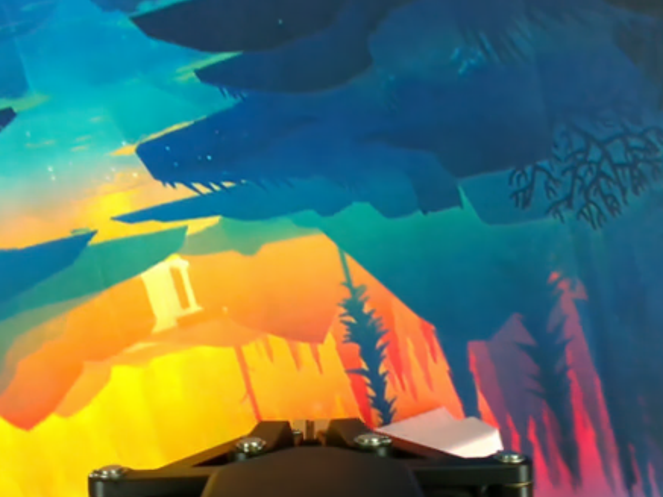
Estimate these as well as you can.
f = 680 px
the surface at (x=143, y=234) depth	30 cm.
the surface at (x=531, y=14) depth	32 cm.
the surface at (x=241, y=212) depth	31 cm.
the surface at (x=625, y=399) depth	35 cm.
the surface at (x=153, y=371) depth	31 cm.
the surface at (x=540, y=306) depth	34 cm.
